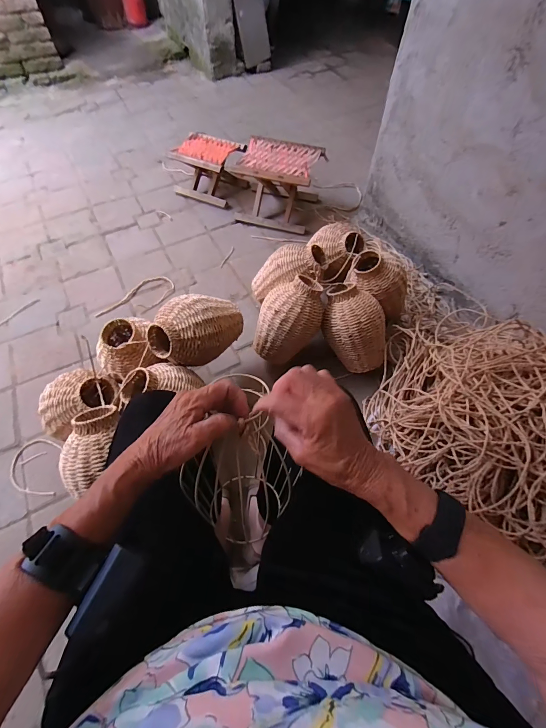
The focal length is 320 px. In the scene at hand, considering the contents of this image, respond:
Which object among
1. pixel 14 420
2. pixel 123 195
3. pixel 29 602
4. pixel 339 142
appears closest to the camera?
pixel 29 602

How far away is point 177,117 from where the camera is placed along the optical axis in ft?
6.419

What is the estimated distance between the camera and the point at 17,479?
849 millimetres

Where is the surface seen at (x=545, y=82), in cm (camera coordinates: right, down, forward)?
(61.4, -63.3, 72.5)

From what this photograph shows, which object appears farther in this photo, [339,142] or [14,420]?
[339,142]

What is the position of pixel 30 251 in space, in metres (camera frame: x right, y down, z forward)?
(-1.018, -0.474, 1.353)

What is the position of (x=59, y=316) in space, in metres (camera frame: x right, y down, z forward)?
(-0.769, -0.170, 1.160)

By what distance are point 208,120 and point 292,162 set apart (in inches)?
43.53

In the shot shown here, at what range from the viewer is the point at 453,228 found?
1.084m

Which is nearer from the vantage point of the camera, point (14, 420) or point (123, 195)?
point (14, 420)

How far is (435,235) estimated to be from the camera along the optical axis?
3.830ft

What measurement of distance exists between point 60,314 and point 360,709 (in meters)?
1.329

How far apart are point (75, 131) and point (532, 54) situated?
2177 millimetres

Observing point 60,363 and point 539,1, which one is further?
point 60,363

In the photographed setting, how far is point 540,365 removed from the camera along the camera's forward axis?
75.4cm

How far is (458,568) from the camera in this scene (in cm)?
27.7

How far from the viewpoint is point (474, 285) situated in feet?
3.607

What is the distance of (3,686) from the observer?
8.74 inches

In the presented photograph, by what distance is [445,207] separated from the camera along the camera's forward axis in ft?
3.534

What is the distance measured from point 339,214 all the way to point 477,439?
3.832 feet

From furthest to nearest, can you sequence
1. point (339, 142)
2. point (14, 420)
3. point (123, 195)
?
1. point (339, 142)
2. point (123, 195)
3. point (14, 420)

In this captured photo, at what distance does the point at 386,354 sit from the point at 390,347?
3.8cm

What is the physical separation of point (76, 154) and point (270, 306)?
5.519 feet
